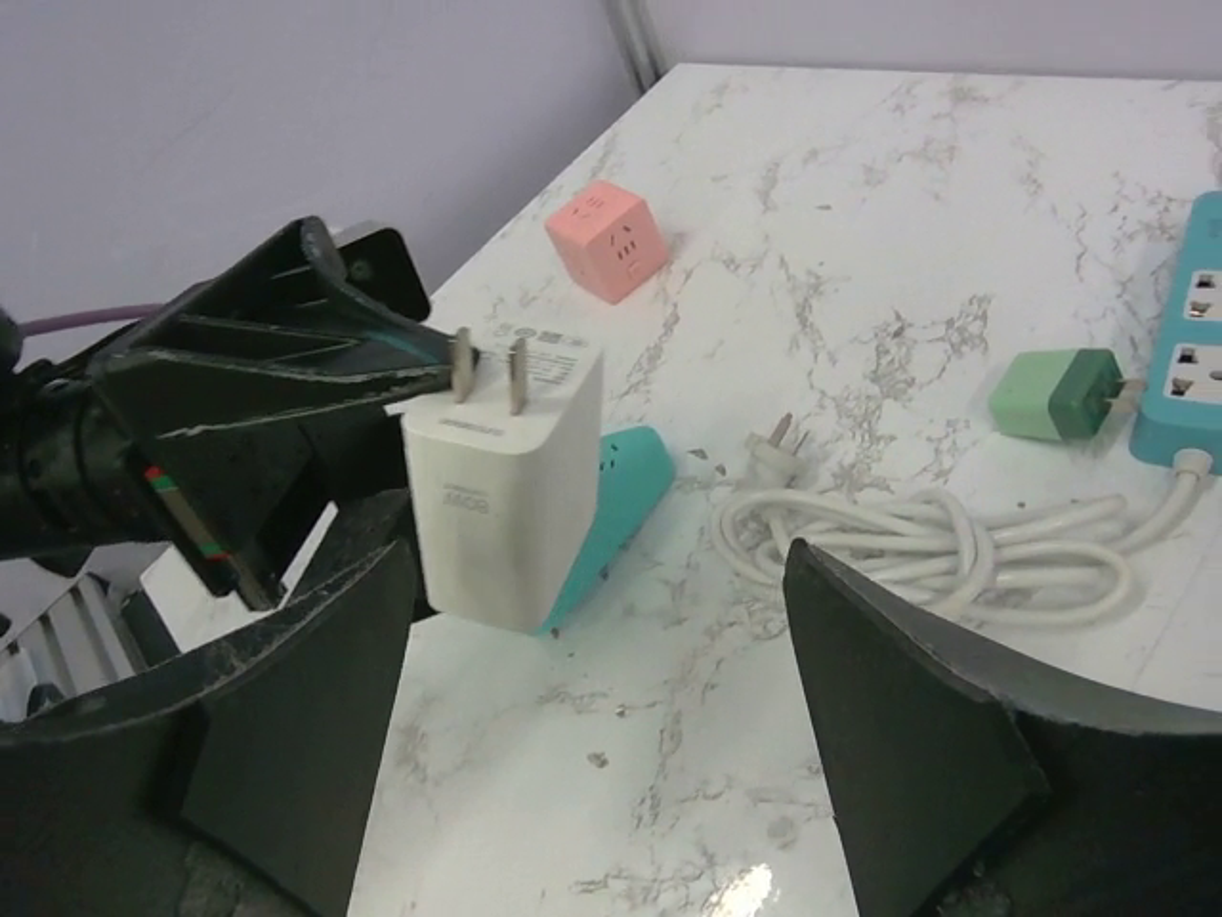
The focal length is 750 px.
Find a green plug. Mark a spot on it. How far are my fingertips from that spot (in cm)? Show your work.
Where the fingertips would meet: at (598, 564), depth: about 14.9 cm
Green plug: at (1054, 396), depth: about 34.3 cm
Forward = object depth - fingertip depth = 34.3 - 14.9 = 19.4 cm
Right of the fingertips: about 20.9 cm
Down from the fingertips: about -5.0 cm
Distance = sqrt(forward^2 + right^2 + down^2) = sqrt(19.4^2 + 20.9^2 + (-5.0)^2) = 29.0 cm
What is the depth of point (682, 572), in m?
0.406
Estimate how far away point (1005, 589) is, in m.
0.334
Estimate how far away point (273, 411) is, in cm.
17.0
